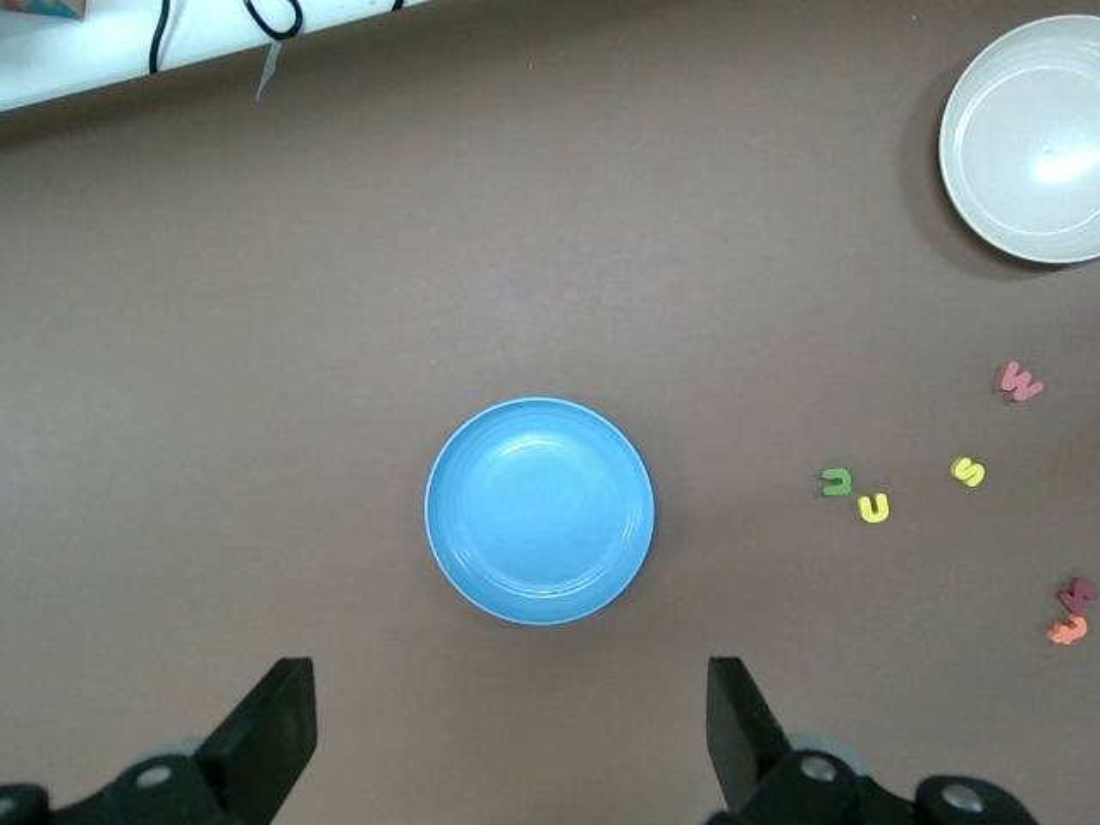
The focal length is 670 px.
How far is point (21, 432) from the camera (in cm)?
61.7
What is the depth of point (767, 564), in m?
0.587
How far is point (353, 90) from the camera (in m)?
0.587
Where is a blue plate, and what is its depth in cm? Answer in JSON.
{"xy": [540, 494], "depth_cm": 59.0}
